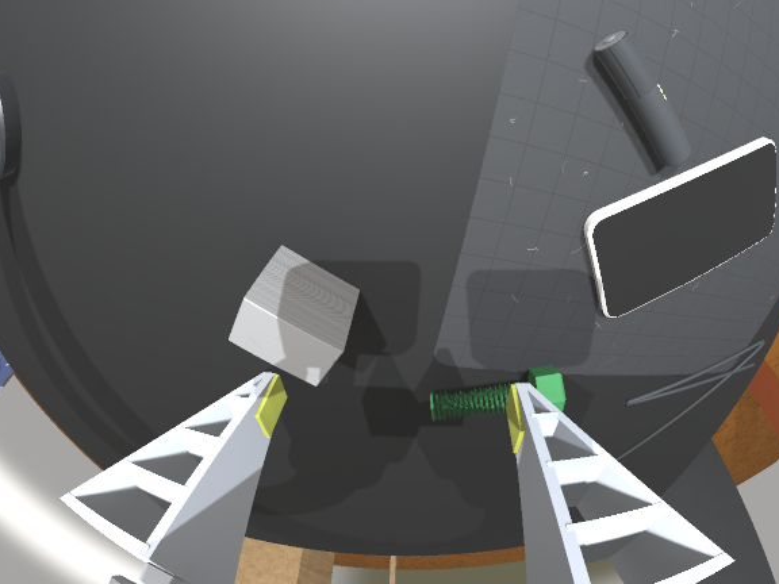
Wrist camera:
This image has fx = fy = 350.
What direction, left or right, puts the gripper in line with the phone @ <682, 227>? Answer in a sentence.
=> To reach the phone @ <682, 227>, the hand has to go right.
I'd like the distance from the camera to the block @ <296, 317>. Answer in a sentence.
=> From the look of it, the block @ <296, 317> is 13.9 cm from the camera.
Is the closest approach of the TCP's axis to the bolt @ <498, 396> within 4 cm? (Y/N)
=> N
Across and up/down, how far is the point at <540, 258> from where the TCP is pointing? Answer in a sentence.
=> The planar move that aligns the end effector with the point at <540, 258> is 6.6 cm right and 0.2 cm up.
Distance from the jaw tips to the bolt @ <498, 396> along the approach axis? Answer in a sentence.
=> Counting only the direction the gripper points, the bolt @ <498, 396> is ahead of the jaw tips by 7.7 cm.
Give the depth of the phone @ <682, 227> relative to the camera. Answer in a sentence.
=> From where the picture was taken, the phone @ <682, 227> is about 15.6 cm away.
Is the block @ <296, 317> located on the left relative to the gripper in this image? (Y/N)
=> Y
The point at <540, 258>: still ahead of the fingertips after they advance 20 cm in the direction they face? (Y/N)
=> N
